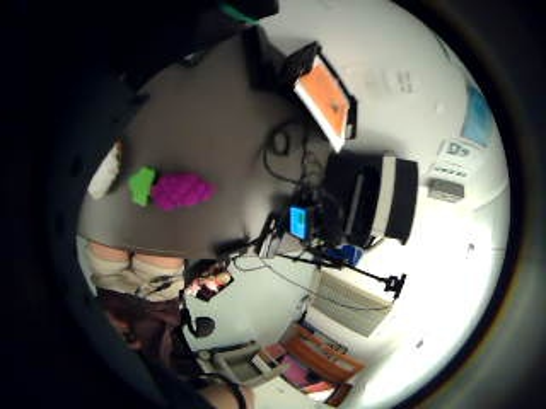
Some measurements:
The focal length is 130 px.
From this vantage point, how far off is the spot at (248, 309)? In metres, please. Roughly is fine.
1.44 metres
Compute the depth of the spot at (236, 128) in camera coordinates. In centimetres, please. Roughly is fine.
29 centimetres
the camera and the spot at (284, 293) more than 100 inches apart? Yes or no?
No
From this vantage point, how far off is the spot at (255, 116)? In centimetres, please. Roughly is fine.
31 centimetres
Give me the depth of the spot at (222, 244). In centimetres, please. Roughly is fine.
32 centimetres
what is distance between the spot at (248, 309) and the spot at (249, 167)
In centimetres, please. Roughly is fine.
205 centimetres
